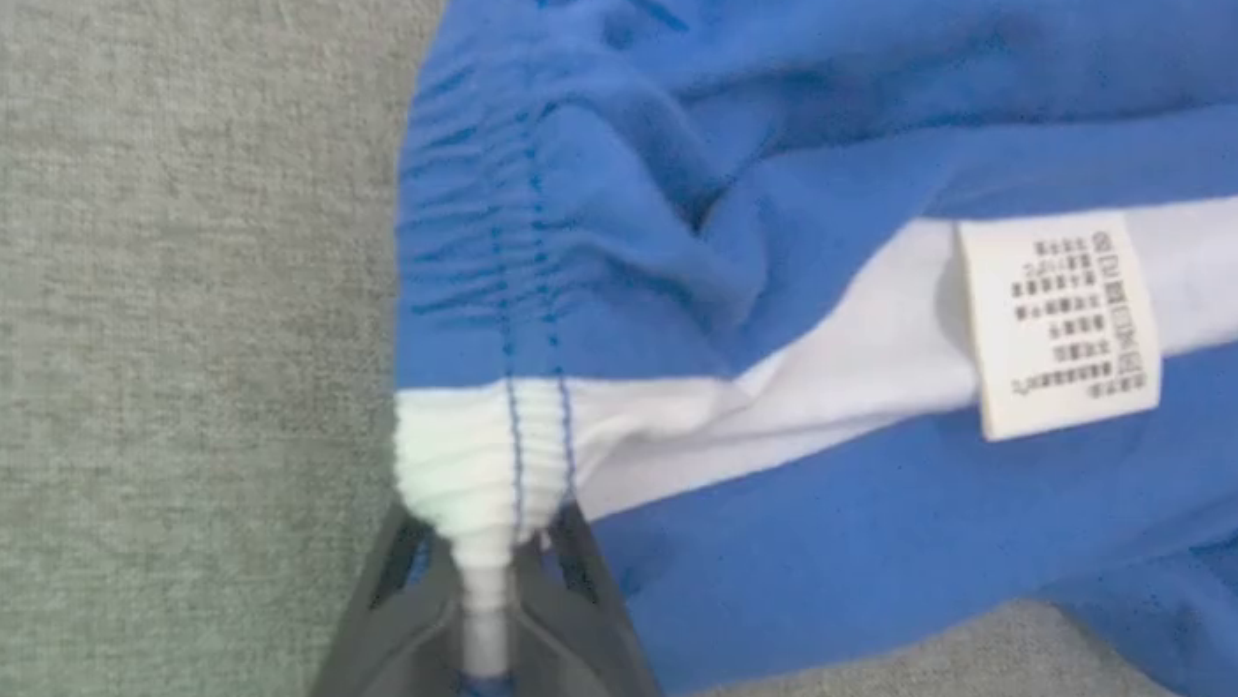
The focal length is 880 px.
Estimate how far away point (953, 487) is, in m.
0.11
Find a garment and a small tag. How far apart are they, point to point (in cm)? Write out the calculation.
Garment: pixel (877, 4), depth ≈ 8.8 cm
Small tag: pixel (1057, 286), depth ≈ 10.7 cm
Offset in the image plane ≈ 4.1 cm
Depth offset = 10.7 - 8.8 = 1.9 cm
Straight-line distance = √(offset in the image plane² + depth offset²) = √(4.1² + 1.9²) = 4.5 cm
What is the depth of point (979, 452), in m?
0.11
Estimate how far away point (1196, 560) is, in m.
0.14
